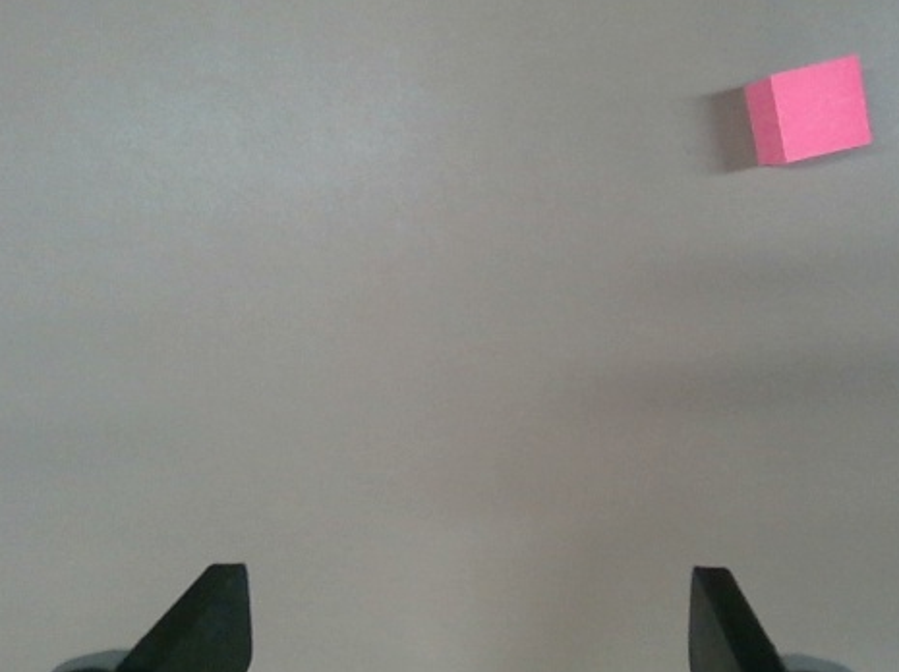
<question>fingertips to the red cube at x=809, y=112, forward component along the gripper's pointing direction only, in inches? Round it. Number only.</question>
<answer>14</answer>
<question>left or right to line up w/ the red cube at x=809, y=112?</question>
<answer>right</answer>
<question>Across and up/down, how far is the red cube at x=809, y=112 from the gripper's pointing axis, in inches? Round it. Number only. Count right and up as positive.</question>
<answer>[8, 7]</answer>
